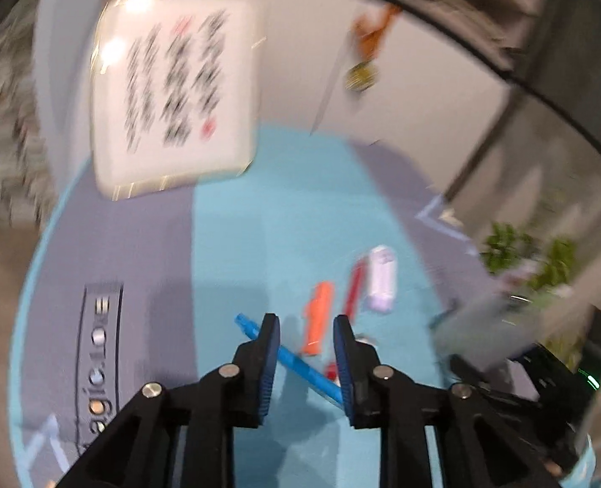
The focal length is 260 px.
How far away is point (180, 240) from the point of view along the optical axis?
0.731ft

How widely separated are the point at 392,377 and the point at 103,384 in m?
0.19

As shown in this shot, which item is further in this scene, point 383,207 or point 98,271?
point 383,207

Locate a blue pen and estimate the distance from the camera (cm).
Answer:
(304, 372), 16.9 cm

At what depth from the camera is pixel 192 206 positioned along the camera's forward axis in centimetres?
25.4

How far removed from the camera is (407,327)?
22.7 cm

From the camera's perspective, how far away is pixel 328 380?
0.550 ft

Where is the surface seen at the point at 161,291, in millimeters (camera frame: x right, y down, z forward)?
(-113, 37, 186)

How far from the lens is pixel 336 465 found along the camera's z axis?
0.13 meters

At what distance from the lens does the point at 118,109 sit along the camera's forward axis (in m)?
0.20

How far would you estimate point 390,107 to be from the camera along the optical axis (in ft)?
1.91

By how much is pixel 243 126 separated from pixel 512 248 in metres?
0.62

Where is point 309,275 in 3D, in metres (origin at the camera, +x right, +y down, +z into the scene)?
(0.009, 0.029, 0.238)

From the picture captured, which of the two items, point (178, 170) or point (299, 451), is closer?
point (299, 451)

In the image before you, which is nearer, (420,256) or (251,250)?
(251,250)

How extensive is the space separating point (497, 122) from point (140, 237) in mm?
976

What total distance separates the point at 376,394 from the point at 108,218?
0.897 ft

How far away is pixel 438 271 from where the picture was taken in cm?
29.2
